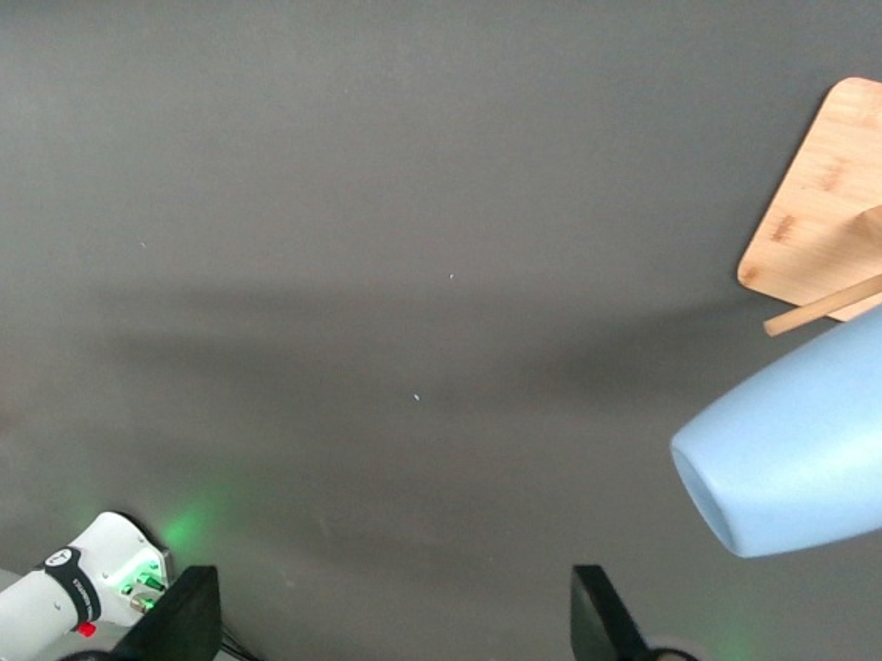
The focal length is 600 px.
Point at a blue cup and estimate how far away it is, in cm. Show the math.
Location: (800, 461)
Endpoints: (783, 357), (873, 528)
Size in the image = √((873 - 783)² + (528 - 357)²) = 193 px
Actual size ≈ 6.9 cm
Distance from the camera = focal length × actual size / size in the image = 600 × 6.9 / 193 = 21.5 cm
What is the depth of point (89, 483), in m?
1.05
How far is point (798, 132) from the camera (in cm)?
44.0
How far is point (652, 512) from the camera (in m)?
0.61
